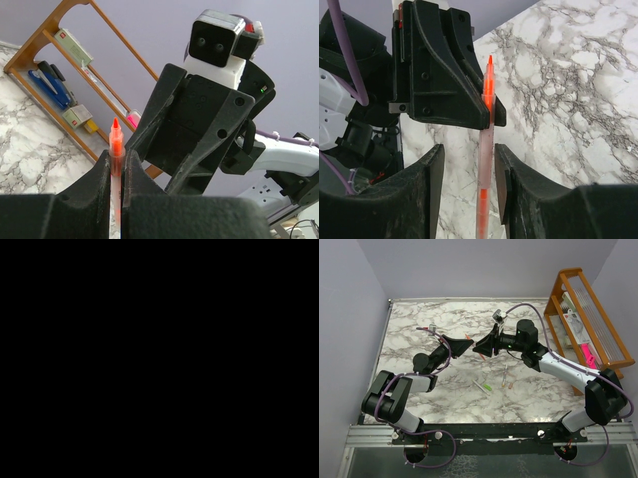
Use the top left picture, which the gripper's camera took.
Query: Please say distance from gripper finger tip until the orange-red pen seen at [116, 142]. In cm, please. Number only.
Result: 3.0
